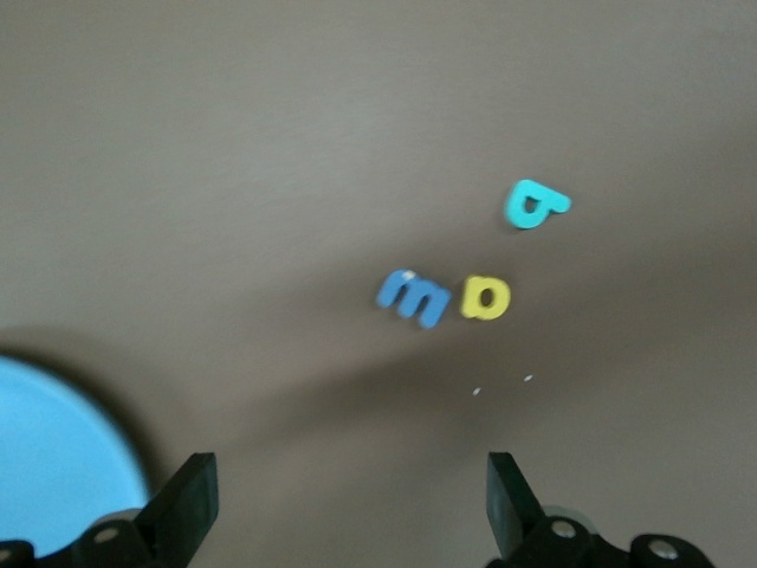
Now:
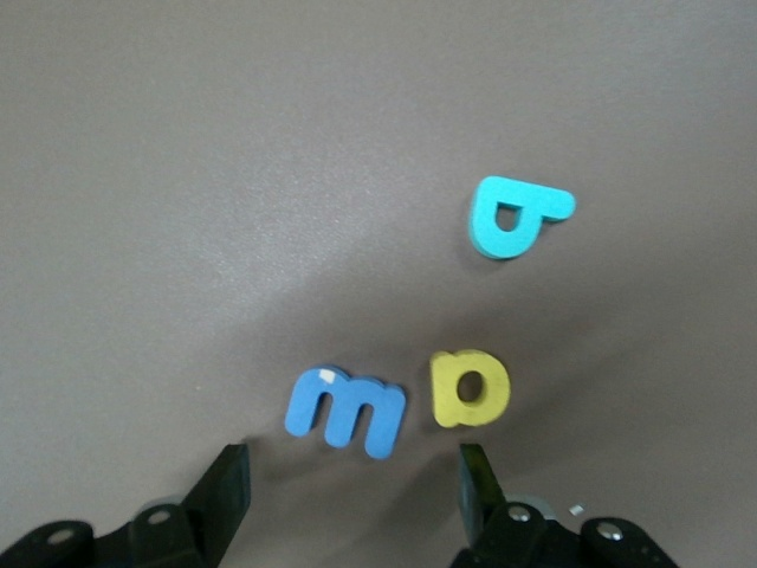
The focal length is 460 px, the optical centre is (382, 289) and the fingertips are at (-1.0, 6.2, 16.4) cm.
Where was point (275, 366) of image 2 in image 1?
[376, 264]
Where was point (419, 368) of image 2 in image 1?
[460, 281]
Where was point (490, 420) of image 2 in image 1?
[494, 318]
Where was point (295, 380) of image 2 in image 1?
[386, 275]
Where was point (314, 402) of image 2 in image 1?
[397, 289]
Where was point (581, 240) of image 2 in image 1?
[568, 226]
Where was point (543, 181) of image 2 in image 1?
[554, 188]
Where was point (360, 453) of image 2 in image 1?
[415, 323]
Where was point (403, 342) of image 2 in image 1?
[454, 265]
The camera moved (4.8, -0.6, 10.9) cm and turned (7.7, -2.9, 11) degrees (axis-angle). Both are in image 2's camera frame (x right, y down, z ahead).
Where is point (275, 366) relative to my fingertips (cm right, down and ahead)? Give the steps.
Same point in image 1: (376, 264)
Lens distortion: small
Without the rotation = (376, 264) rotated by (-7.7, 2.9, -11) degrees = (400, 325)
Parallax in x = 400 - 275 = 125 px
Pixels from centre = 400 - 382 = 18 px
Depth = (focal length × move right - pixels from centre × move ahead) / parallax = (460 × 4.8 - 18 × 10.9) / 125 = (2208 - 196.2) / 125 = 2011.8 / 125 = 16.1 cm
Right of the camera = (x - centre x) × depth / focal length = (275 - 382) × 16.1 / 460 = -3.7 cm
Down from the camera = (y - centre y) × depth / focal length = (366 - 289) × 16.1 / 460 = 2.7 cm
From the fingertips = (right, down, depth) - fingertips = (-3.7, 2.7, 16.1) - (-1.0, 6.2, 16.4) = (-2.7, -3.5, -0.3) cm
Would the fingertips close on that exact spot? no
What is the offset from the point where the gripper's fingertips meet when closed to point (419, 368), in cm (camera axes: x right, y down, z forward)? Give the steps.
Same point in image 1: (460, 281)
Lens distortion: small
Without the rotation = (460, 281) rotated by (-7.7, 2.9, -11) degrees = (487, 326)
Parallax in x = 487 - 419 = 68 px
Pixels from centre = 487 - 382 = 105 px
Depth = (focal length × move right - pixels from centre × move ahead) / parallax = (460 × 4.8 - 105 × 10.9) / 68 = (2208 - 1144.5) / 68 = 1063.5 / 68 = 15.6 cm
Right of the camera = (x - centre x) × depth / focal length = (419 - 382) × 15.6 / 460 = 1.3 cm
Down from the camera = (y - centre y) × depth / focal length = (368 - 289) × 15.6 / 460 = 2.7 cm
From the fingertips = (right, down, depth) - fingertips = (1.3, 2.7, 15.6) - (-1.0, 6.2, 16.4) = (2.3, -3.5, -0.8) cm
Would the fingertips close on that exact spot? no
